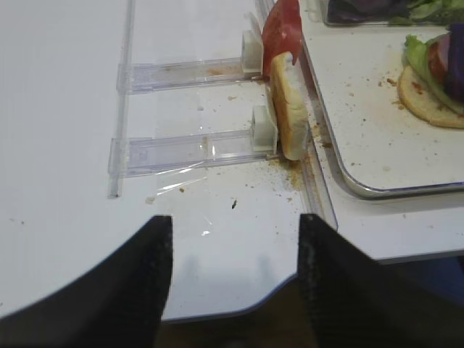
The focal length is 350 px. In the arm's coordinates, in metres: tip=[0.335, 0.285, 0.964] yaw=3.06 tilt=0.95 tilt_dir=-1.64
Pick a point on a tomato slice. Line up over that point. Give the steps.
Tomato slice: pixel (283, 32)
Spot straight below the gripper: (236, 320)
Offset right in the picture: about 0.048 m
Offset up in the picture: about 0.240 m
Picture right, in the arm's axes = (cos(yaw), sin(yaw)) = (cos(3.06), sin(3.06)) = (-0.997, 0.082)
Picture up, in the arm's axes = (-sin(yaw), cos(yaw)) = (-0.082, -0.997)
Move = offset right * picture right + offset up * picture up = 0.048 * (-0.997, 0.082) + 0.240 * (-0.082, -0.997) = (-0.068, -0.235) m
Goal = tip + move = (0.335, 0.285) + (-0.068, -0.235) = (0.267, 0.050) m
Length of the move = sqrt((-0.068)^2 + (-0.235)^2) = 0.245 m
Already lined up (within 0.02 m)? 0.245 >= 0.02, so no
